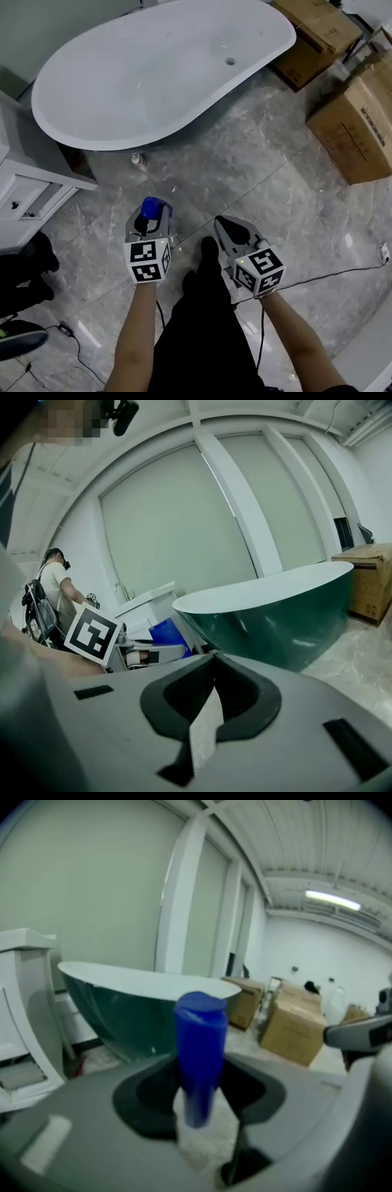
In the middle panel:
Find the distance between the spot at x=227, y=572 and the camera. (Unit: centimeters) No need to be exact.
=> 113
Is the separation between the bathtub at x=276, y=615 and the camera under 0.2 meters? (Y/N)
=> N
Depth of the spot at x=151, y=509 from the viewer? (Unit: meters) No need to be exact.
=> 1.12
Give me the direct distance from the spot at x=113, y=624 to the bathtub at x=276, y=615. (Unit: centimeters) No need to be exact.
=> 42
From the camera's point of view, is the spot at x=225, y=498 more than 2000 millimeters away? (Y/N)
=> N
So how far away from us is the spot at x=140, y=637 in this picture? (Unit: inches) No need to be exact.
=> 28
